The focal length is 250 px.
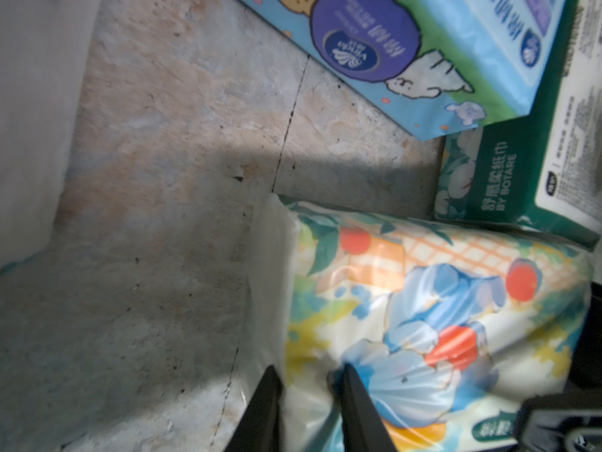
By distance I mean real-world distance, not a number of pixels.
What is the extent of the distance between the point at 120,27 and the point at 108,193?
4.9 cm

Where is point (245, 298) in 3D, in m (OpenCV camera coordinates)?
(-0.024, 0.029, 0.109)

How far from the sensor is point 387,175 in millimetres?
132

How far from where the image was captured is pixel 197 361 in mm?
104

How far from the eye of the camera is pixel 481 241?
0.318 ft

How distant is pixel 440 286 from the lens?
9.1 centimetres

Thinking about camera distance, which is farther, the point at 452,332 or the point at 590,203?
the point at 590,203

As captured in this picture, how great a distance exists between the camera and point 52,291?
0.084 meters

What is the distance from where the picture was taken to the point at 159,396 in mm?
100

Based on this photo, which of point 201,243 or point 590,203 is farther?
point 590,203

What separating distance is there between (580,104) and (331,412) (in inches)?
6.46

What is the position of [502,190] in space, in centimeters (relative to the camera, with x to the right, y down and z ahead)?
(9.6, -1.6, 11.8)

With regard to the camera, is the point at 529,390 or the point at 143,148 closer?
the point at 143,148

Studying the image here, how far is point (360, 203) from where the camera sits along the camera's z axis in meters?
0.127

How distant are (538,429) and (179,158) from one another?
0.183 meters

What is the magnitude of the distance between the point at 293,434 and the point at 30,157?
110 millimetres

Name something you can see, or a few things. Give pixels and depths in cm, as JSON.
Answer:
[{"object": "elephant pack", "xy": [439, 313], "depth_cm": 9.2}]

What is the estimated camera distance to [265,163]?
106 mm
